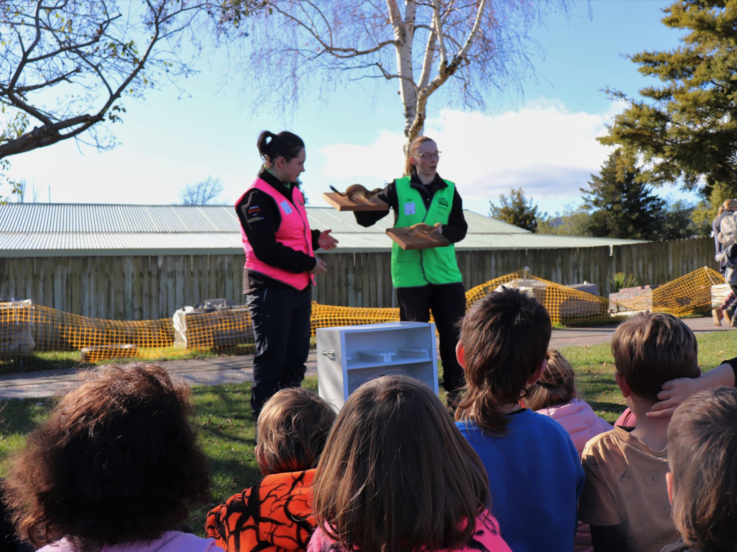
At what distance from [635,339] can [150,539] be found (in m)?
1.46

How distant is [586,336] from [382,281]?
20.9 feet

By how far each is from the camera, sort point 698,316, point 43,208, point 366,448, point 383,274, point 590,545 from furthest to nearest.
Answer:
1. point 43,208
2. point 383,274
3. point 698,316
4. point 590,545
5. point 366,448

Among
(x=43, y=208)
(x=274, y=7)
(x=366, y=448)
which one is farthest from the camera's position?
(x=43, y=208)

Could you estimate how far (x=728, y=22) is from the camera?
72.6ft

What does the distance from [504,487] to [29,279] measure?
13656mm

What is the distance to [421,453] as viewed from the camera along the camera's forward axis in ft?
3.98

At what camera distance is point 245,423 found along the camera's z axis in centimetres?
483

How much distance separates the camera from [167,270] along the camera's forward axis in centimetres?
1399

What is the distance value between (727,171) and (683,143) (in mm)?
1861

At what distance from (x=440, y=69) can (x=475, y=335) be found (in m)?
7.50

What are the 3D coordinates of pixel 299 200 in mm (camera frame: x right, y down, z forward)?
(-496, -540, 4369)

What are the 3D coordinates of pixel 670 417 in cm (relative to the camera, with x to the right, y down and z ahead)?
(88, 41, 179)

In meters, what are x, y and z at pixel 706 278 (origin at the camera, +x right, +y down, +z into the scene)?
(7.69, 0.07, 13.96)

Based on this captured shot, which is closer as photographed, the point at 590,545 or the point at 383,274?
the point at 590,545

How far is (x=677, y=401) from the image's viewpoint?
5.64ft

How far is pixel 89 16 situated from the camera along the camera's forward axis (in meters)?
7.65

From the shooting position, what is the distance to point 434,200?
15.3 ft

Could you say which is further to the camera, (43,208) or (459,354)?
(43,208)

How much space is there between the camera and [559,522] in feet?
5.80

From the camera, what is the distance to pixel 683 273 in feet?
63.8

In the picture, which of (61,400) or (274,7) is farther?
(274,7)

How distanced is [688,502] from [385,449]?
0.57m
